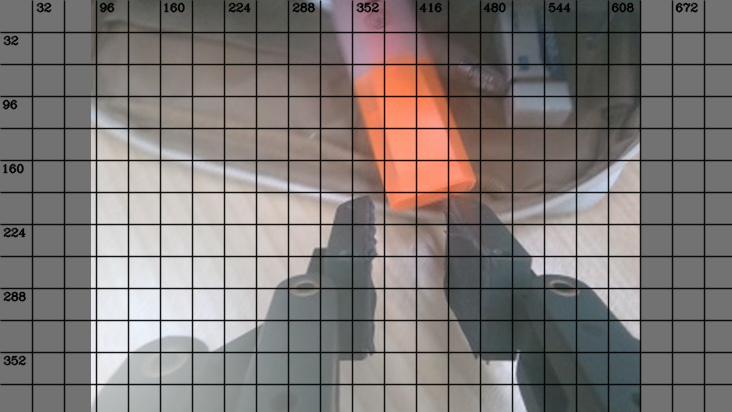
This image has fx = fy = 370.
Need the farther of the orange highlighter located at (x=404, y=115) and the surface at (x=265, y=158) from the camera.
The surface at (x=265, y=158)

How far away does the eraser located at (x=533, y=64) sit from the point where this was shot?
120 millimetres

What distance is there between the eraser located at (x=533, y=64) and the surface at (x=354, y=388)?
116 millimetres

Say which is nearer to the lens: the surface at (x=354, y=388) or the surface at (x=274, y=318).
The surface at (x=274, y=318)

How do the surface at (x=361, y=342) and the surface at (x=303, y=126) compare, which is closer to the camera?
The surface at (x=361, y=342)

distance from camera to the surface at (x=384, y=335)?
113 millimetres

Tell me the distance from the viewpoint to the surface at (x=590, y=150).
117 millimetres

